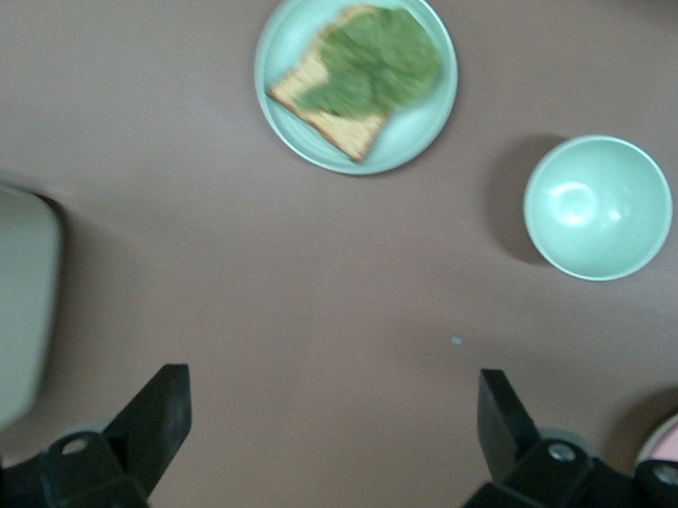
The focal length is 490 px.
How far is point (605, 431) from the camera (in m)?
0.508
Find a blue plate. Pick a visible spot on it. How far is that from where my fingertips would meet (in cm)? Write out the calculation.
Where the fingertips would meet: pixel (334, 395), depth ≈ 16.4 cm
Blue plate: pixel (315, 5), depth ≈ 50.2 cm
Forward = object depth - fingertip depth = 50.2 - 16.4 = 33.8 cm
Right of the fingertips ≈ -4.1 cm
Down from the fingertips ≈ -27.3 cm
Distance = sqrt(forward^2 + right^2 + down^2) = sqrt(33.8^2 + (-4.1)^2 + (-27.3)^2) = 43.6 cm
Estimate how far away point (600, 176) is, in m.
0.486
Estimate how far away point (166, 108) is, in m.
0.518
